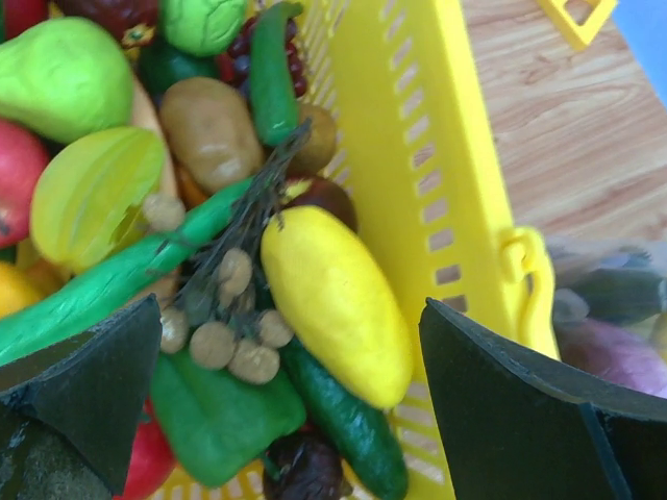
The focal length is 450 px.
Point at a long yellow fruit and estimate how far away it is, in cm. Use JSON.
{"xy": [330, 291], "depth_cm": 22.6}
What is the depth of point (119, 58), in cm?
26.4
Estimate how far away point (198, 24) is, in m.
0.320
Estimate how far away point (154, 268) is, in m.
0.252
